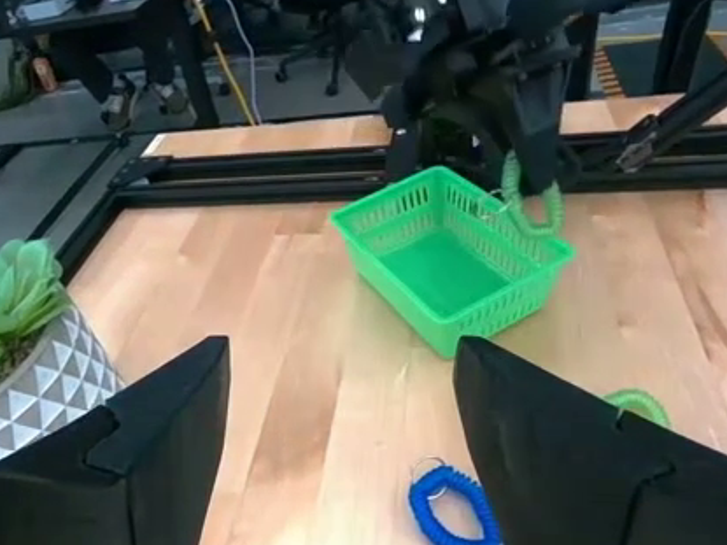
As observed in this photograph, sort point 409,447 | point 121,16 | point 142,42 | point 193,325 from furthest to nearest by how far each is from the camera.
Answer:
point 142,42, point 121,16, point 193,325, point 409,447

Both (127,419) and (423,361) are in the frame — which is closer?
(127,419)

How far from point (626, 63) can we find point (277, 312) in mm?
2164

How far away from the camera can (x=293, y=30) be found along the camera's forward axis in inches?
118.56

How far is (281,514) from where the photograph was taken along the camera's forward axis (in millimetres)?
334

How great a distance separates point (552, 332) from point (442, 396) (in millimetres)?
95

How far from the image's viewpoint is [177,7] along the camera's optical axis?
1.918m

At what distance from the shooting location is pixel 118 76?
9.193ft

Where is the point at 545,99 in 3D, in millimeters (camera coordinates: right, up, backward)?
(103, 100, -339)

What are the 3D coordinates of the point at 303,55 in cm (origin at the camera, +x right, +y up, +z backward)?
(-33.9, 121.5, -313.9)

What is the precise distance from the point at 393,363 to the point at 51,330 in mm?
228

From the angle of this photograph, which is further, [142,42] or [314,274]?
[142,42]

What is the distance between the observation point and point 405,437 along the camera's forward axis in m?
0.367

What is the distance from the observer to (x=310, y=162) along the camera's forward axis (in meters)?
0.606

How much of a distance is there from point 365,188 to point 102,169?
2.378 m

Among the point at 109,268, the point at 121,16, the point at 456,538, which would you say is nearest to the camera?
the point at 456,538

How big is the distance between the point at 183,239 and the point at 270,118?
7.268 feet

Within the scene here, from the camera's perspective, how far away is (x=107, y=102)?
278.5 centimetres

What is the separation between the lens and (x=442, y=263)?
486 millimetres

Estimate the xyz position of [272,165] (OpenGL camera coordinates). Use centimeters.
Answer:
(-10.1, 11.7, -61.3)

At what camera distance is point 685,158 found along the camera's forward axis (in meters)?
0.525

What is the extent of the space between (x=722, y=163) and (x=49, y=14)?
185.9 centimetres

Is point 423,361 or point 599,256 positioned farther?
point 599,256
